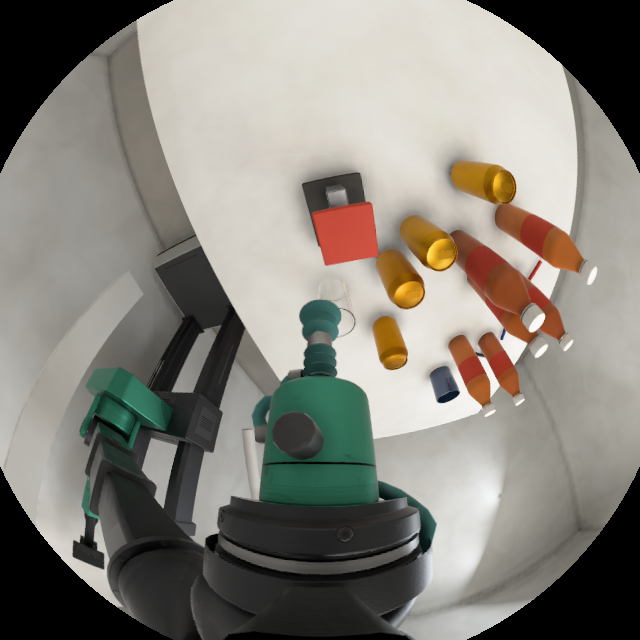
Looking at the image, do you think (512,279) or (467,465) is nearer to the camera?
(512,279)

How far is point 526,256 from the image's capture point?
33.8 cm

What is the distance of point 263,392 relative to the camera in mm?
2109

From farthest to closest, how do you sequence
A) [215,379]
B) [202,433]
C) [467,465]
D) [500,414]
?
[500,414]
[467,465]
[215,379]
[202,433]

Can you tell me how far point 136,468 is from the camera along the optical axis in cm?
17.2

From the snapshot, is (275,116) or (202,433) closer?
(275,116)

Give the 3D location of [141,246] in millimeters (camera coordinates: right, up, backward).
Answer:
(-1025, 422, -862)

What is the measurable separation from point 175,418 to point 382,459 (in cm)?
195.7

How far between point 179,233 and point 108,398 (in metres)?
0.991

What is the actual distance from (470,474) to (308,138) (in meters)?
2.560

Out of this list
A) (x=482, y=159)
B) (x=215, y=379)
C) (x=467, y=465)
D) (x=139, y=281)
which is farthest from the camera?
(x=467, y=465)

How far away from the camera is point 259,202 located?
31.1cm

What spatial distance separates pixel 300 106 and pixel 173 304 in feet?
4.274

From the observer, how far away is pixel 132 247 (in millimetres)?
795

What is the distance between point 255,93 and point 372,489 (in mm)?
436

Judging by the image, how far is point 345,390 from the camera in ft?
0.224

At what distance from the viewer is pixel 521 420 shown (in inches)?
56.38

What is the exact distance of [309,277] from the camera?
410 millimetres

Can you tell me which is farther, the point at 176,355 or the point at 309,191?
the point at 176,355

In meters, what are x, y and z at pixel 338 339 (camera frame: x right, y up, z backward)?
(0.046, -0.048, -0.524)

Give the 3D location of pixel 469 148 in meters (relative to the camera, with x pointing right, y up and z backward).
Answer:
(0.263, 0.302, -0.218)

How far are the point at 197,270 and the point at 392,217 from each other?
3.039 ft

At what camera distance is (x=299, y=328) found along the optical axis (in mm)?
501
